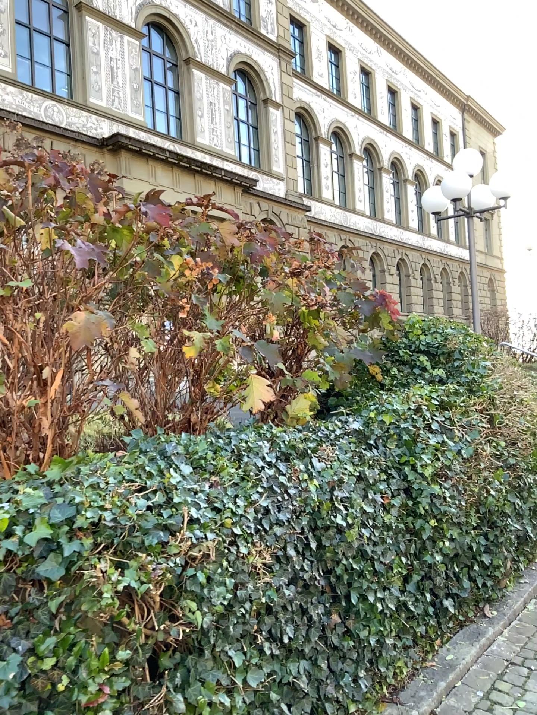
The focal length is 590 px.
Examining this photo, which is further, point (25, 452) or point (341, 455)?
point (341, 455)

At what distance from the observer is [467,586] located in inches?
142

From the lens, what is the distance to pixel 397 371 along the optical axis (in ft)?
14.3

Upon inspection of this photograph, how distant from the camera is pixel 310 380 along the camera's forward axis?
11.3 feet

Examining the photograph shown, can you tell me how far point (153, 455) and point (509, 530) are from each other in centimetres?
280

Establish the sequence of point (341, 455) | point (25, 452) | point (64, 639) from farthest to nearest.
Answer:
point (341, 455) → point (25, 452) → point (64, 639)

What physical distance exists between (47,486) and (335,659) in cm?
144

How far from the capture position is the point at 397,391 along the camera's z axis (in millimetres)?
3867

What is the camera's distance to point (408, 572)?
3.05 metres

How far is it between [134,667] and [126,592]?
8.5 inches

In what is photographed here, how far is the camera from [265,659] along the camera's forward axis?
6.94 feet

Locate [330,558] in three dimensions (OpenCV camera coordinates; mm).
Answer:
(271, 904, 2568)

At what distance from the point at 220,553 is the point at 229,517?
6.1 inches

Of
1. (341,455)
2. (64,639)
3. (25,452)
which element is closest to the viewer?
(64,639)

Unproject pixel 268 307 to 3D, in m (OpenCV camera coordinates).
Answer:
(0.01, -0.23, 3.24)

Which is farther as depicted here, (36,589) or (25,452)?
(25,452)

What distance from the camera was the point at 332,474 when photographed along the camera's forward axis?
9.14 ft

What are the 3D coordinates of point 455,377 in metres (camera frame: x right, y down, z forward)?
(1.36, 0.20, 4.28)

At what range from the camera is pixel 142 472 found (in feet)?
6.95

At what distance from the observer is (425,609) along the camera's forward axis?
314cm

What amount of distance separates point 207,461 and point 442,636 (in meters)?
1.90

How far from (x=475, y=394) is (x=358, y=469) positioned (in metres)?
1.60
